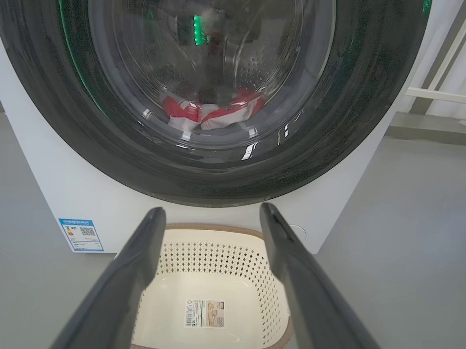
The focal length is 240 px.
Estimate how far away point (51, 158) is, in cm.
36.6
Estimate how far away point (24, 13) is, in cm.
23.4
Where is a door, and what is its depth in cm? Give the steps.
Position in the image: (55, 120)
Endpoints: (34, 103), (391, 103)
Span in pixels = 391 - 34 = 357 px
True span: about 44.4 cm
Distance from the camera = focal length * true span / span in pixels = 240 * 44.4 / 357 = 29.8 cm
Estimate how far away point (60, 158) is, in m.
0.366
